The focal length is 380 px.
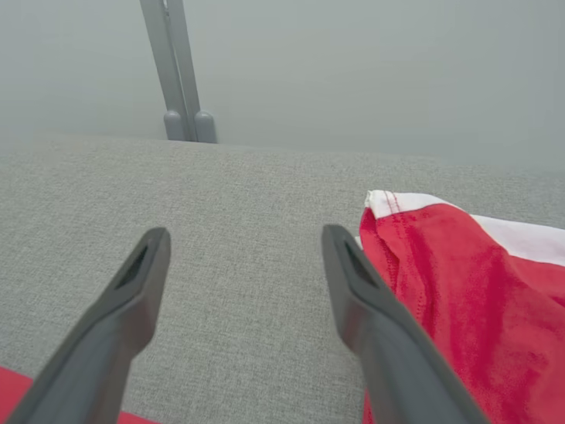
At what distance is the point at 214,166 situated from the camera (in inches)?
15.95

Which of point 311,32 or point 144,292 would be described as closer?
point 144,292

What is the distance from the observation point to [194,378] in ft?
0.75

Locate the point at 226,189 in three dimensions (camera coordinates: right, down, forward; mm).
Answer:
(-55, -21, 366)

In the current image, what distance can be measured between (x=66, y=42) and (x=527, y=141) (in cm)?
87.9

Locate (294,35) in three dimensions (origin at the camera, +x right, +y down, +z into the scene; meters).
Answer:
(0.019, -0.297, 0.643)

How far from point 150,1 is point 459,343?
2.248 feet

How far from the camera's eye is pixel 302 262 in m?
0.30

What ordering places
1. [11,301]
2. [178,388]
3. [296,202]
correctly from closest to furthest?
1. [178,388]
2. [11,301]
3. [296,202]

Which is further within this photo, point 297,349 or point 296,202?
point 296,202

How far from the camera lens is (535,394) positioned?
184 mm

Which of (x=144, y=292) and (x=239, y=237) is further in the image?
(x=239, y=237)

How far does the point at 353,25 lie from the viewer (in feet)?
2.05

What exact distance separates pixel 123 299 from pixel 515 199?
383 millimetres

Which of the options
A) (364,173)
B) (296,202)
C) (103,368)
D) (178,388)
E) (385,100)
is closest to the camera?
(103,368)

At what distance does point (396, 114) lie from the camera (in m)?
0.72

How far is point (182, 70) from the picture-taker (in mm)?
709

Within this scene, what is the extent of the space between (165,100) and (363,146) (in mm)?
410

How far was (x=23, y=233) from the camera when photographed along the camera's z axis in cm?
31.4

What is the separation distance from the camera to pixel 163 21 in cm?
65.0

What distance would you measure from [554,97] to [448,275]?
609 mm

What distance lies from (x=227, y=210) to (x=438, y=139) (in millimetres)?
538

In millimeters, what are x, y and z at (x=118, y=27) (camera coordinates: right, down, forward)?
(-302, -343, 665)
